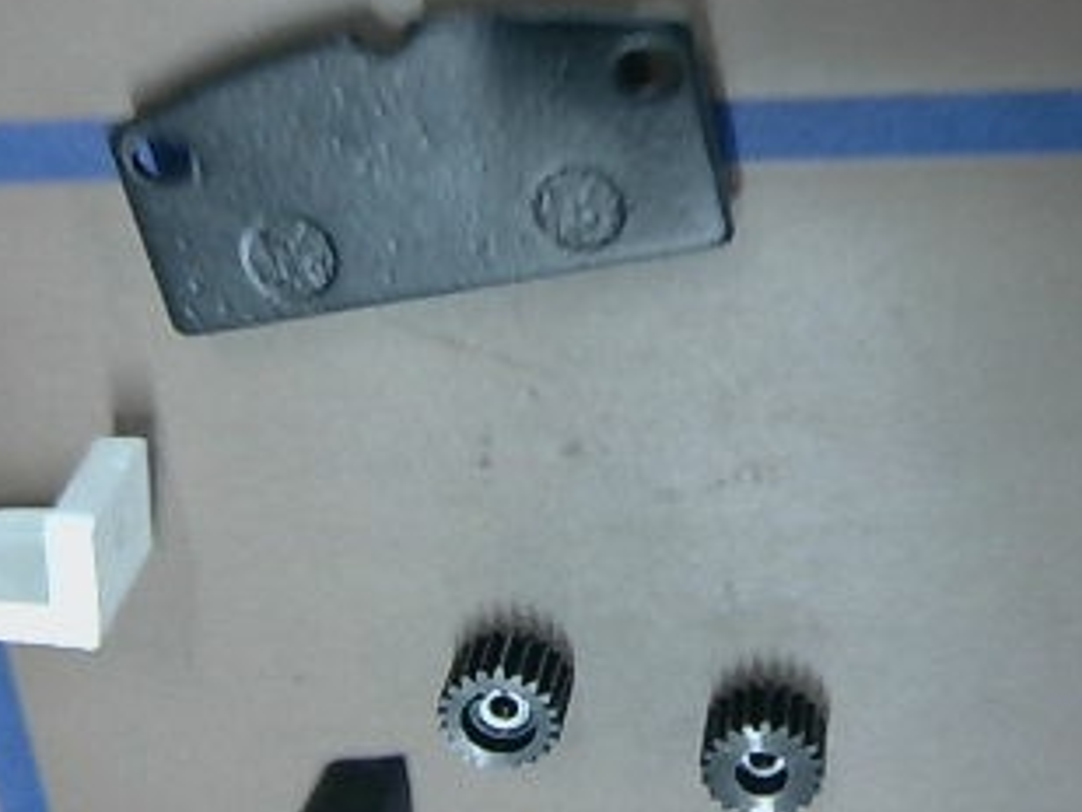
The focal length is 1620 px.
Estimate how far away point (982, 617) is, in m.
0.277
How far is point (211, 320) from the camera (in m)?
0.251
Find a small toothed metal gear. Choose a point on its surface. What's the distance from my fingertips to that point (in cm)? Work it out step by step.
Where the fingertips would meet: pixel (898, 788), depth ≈ 16.0 cm
Small toothed metal gear: pixel (768, 726), depth ≈ 27.7 cm
Ahead = object depth − fingertip depth = 27.7 − 16.0 = 11.7 cm
Right of the fingertips ≈ -1.3 cm
Down from the fingertips ≈ 3.1 cm
Distance = √(ahead² + right² + down²) = √(11.7² + (-1.3)² + 3.1²) = 12.2 cm
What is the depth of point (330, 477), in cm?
27.3
